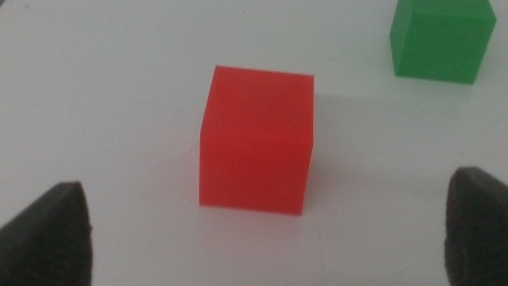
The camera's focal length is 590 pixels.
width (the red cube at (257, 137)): 49 mm
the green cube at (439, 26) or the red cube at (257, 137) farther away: the green cube
